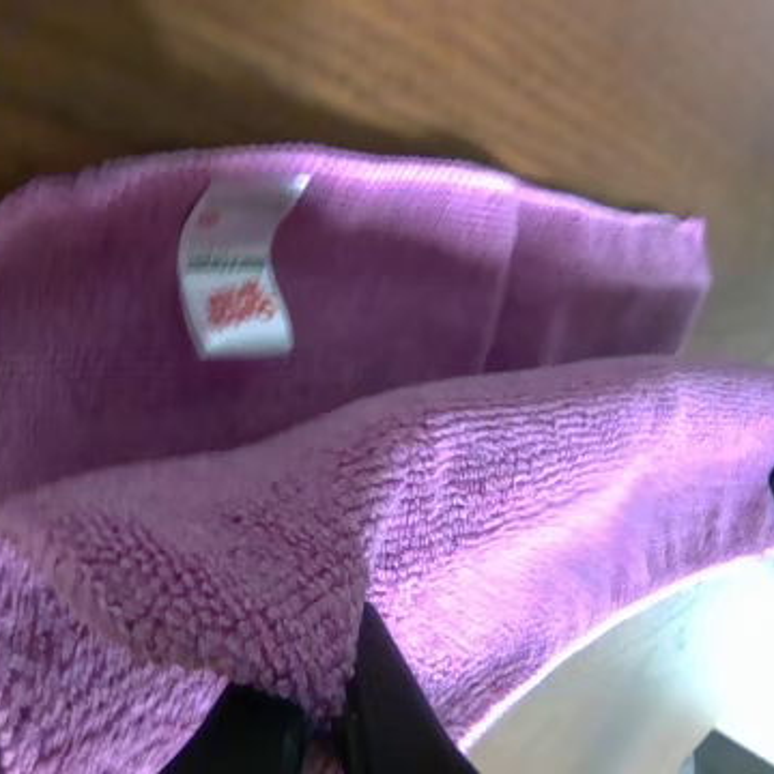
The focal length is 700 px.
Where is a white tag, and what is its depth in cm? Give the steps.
Location: (231, 293)
Endpoints: (229, 355), (247, 179)
Span in pixels = √((247 − 229)² + (355 − 179)²) = 177 px
Real span ≈ 3.3 cm
Distance = focal length × real span ÷ span in pixels = 700 × 3.3 ÷ 177 = 13.1 cm
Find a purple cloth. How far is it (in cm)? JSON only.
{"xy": [474, 495], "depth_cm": 14.3}
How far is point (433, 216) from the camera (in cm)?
16.8
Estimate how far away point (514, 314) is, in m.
0.21
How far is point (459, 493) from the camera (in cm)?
14.0
